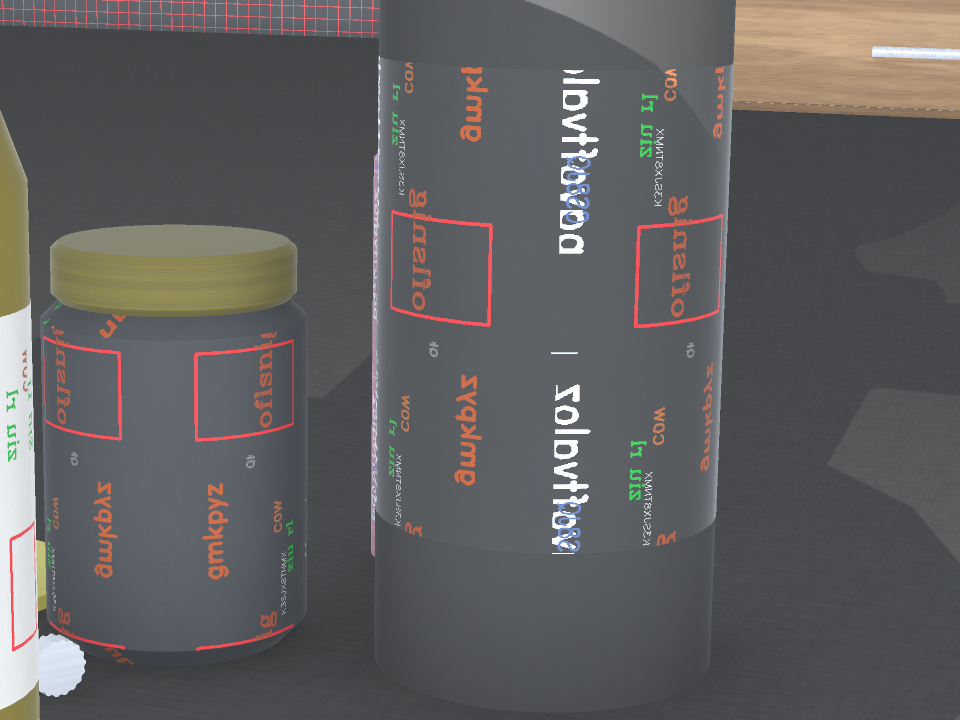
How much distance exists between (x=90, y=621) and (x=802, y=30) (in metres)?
1.837

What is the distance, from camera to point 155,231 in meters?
0.584

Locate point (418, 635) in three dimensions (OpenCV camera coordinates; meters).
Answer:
(-0.015, 0.068, 0.543)

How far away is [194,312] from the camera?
54.2 centimetres

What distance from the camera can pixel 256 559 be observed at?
0.559 metres

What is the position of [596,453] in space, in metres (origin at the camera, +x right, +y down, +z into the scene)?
(0.028, 0.022, 0.522)

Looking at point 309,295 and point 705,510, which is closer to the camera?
point 705,510

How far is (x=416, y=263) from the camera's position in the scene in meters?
0.527

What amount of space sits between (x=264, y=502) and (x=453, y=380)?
6.7cm

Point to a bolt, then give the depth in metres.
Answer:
[59, 665], 0.537 metres

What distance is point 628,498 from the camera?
0.527 m

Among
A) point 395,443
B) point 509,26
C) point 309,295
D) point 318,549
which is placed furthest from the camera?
point 309,295

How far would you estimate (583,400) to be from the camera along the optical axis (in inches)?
20.41

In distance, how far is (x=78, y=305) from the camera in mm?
549

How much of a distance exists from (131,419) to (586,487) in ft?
0.376

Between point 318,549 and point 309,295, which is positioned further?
point 309,295

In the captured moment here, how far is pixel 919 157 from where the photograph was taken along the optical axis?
6.151 feet

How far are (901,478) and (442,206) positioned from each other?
30.5cm
